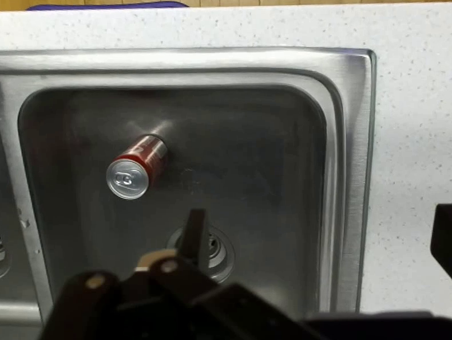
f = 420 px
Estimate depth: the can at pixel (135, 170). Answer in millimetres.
518 millimetres
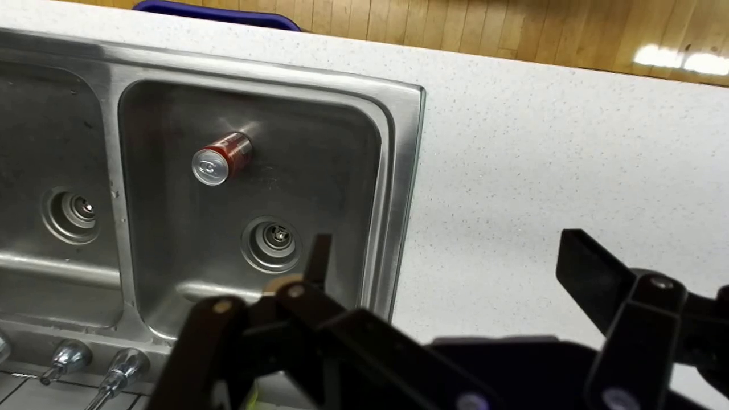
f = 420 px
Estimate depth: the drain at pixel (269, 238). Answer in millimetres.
782 millimetres
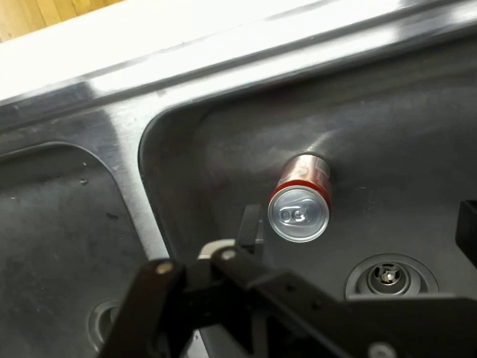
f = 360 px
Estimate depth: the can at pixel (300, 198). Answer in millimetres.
314 millimetres
